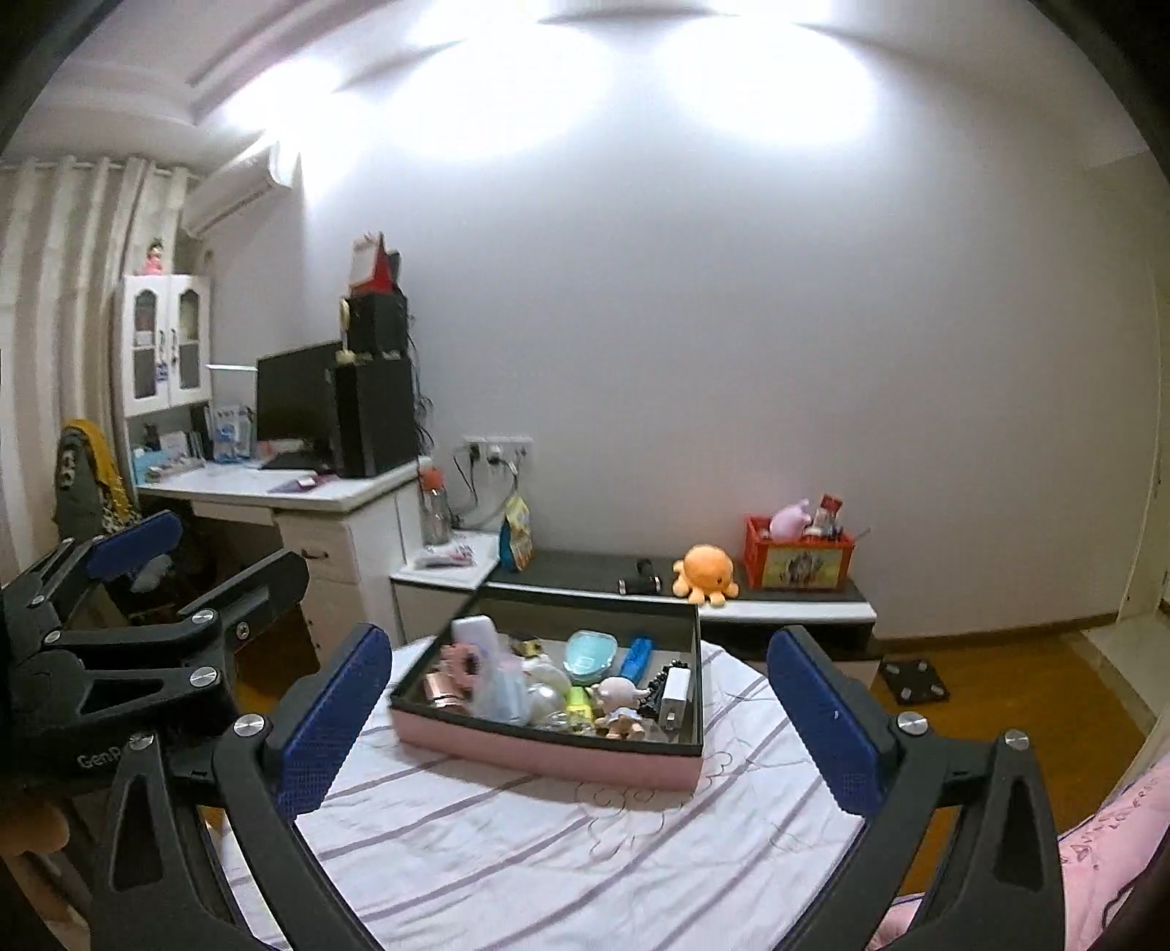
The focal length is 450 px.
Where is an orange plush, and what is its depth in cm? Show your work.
Location: (704, 573)
Opposite edges: (677, 574), (732, 576)
Size in pixels = √((732 - 677)² + (576 - 574)²) = 55 px
Actual size ≈ 15.6 cm
Depth = focal length · actual size / size in pixels = 450 · 15.6 / 55 = 127.6 cm
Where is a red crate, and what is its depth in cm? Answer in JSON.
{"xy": [810, 562], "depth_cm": 120.1}
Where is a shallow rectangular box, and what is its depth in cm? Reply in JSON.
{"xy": [648, 764], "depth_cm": 31.1}
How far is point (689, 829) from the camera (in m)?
0.272
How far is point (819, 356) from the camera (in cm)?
122.9
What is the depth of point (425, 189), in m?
1.290
